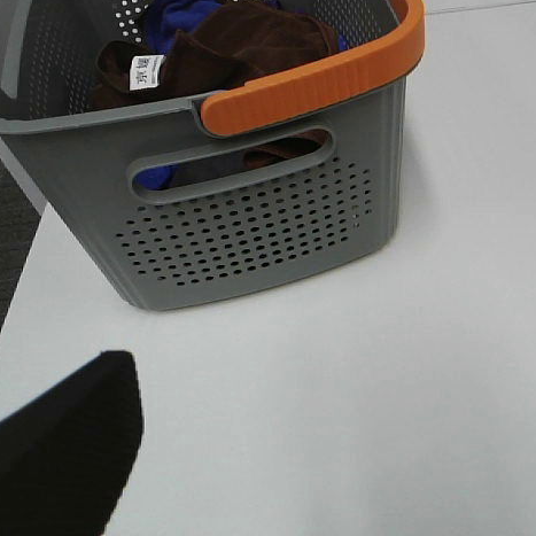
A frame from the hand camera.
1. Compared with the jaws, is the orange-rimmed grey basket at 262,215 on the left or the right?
Confirmed: left.
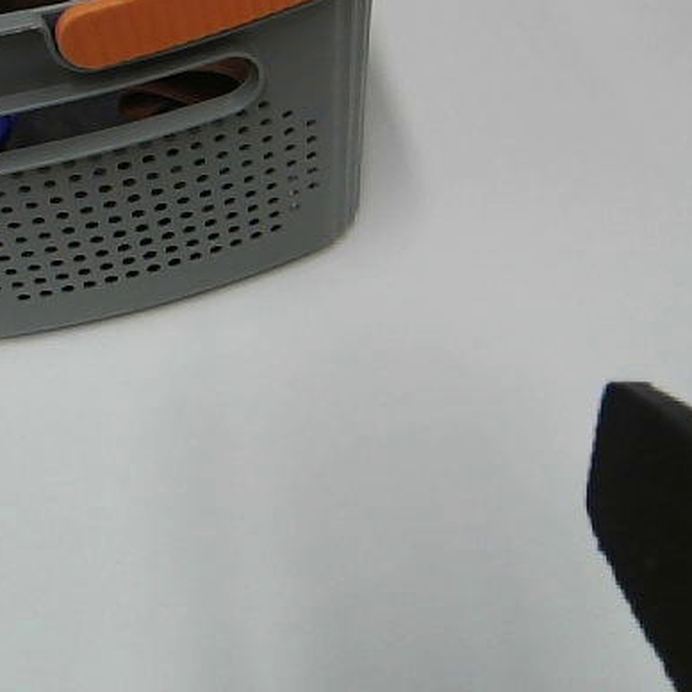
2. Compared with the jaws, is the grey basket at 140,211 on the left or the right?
Confirmed: left.
